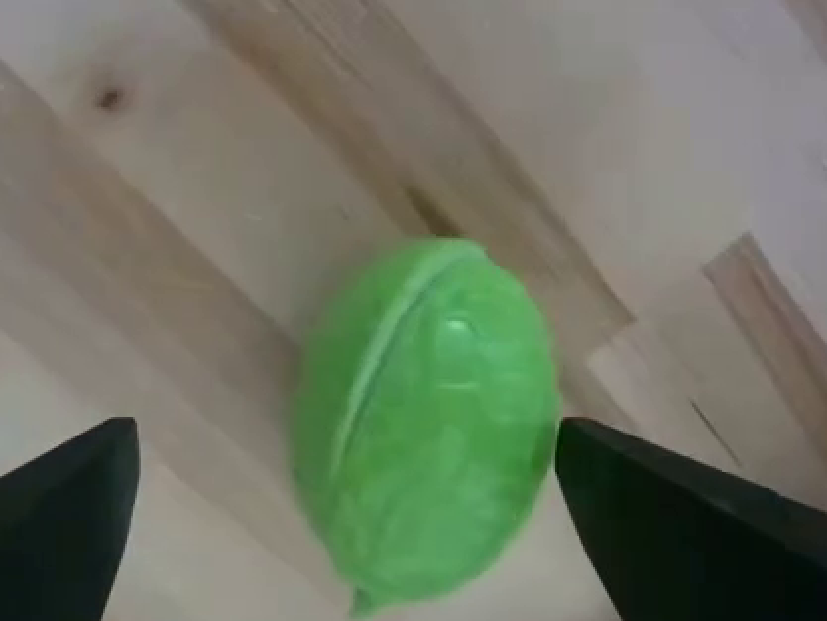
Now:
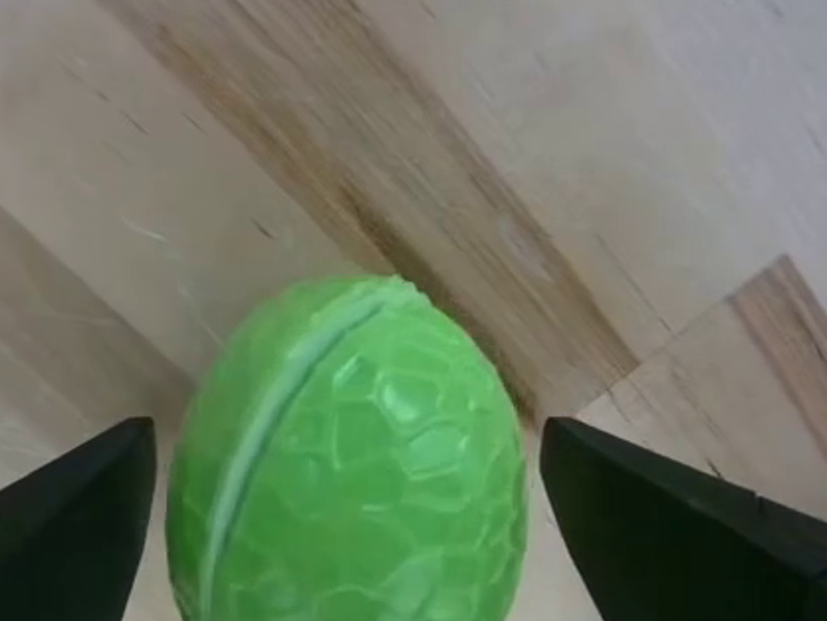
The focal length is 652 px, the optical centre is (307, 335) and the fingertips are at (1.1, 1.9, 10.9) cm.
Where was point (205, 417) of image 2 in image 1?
[324, 351]
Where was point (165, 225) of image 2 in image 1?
[269, 210]
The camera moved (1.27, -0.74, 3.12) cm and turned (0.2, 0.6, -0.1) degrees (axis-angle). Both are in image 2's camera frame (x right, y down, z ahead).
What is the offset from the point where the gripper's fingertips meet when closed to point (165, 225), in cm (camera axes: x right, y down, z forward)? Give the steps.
Match in image 1: (269, 210)
Lens distortion: small
Corrected for the turn = (269, 210) rotated by (-0.2, -0.6, 0.1) degrees = (262, 212)
Parallax in x = 262 − 165 = 97 px
Pixels from centre = 262 − 307 = -45 px
Depth = (focal length × move right − pixels from centre × move ahead) / parallax = (652 × 1.27 − (-45) × 3.12) / 97 = (828.04 − (-140.4)) / 97 = 968.44 / 97 = 10.0 cm
Right of the camera = (x − centre x) × depth / focal length = (165 − 307) × 10.0 / 652 = -2.2 cm
Down from the camera = (y − centre y) × depth / focal length = (225 − 335) × 10.0 / 652 = -1.7 cm
Offset = (right, down, depth) − fingertips = (-2.2, -1.7, 10.0) − (1.1, 1.9, 10.9) = (-3.3, -3.6, -0.9) cm
Would the fingertips close on that exact spot? no
